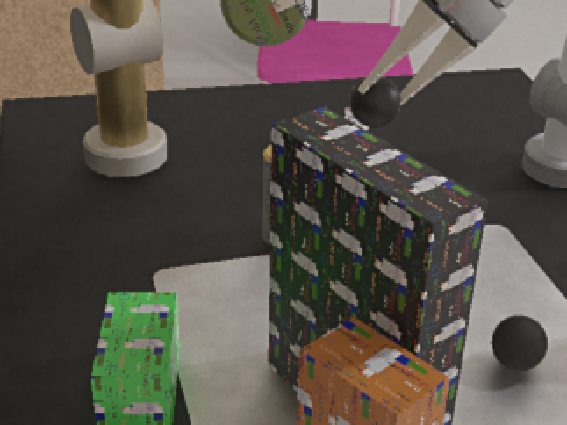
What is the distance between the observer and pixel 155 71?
110.33 inches

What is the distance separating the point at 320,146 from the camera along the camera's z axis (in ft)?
2.595

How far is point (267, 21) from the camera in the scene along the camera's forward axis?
804mm

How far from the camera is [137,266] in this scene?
111.4cm

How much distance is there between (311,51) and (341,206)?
6.793 ft

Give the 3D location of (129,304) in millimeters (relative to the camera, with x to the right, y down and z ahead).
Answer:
(-150, 89, 933)

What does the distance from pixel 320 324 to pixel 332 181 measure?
0.152 meters

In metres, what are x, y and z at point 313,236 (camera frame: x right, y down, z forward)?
(0.026, 0.021, 0.828)

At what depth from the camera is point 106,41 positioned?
1.185m

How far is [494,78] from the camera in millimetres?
1588

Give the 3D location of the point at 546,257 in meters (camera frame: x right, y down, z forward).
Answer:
(0.318, 0.054, 1.147)

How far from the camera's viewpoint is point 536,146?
4.304ft

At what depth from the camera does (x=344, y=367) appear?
0.731 metres

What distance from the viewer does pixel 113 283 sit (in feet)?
3.559
